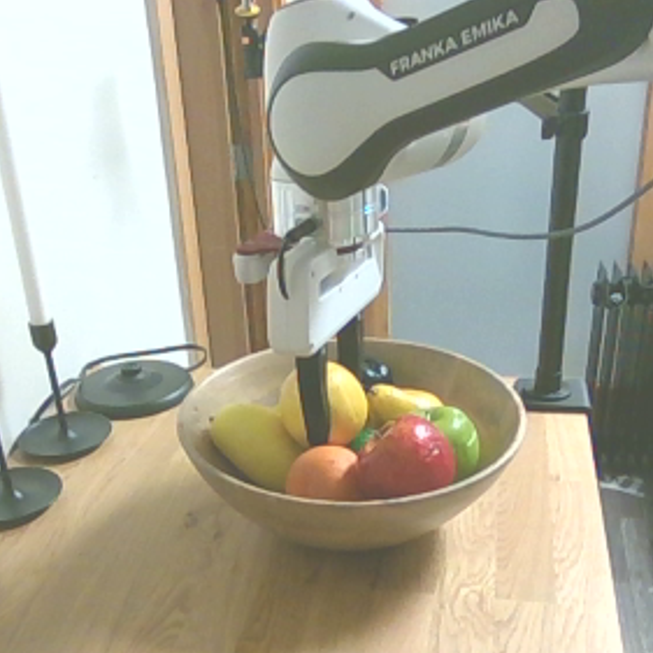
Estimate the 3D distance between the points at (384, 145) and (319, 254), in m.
0.150
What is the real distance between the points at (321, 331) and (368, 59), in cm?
22.6
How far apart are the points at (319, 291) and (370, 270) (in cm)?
12.2
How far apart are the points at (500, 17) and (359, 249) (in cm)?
26.6
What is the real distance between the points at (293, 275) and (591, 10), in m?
0.280
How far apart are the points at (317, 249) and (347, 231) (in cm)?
3.3
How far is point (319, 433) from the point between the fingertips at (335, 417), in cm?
4.9
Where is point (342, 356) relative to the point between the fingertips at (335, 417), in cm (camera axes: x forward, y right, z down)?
1.6, 0.7, -5.7
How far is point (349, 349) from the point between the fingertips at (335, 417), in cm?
6.5
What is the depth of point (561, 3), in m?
0.488
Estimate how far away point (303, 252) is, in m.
0.709
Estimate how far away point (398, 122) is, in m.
0.556
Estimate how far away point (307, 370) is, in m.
0.762
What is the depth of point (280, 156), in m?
0.610
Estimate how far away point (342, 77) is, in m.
0.564
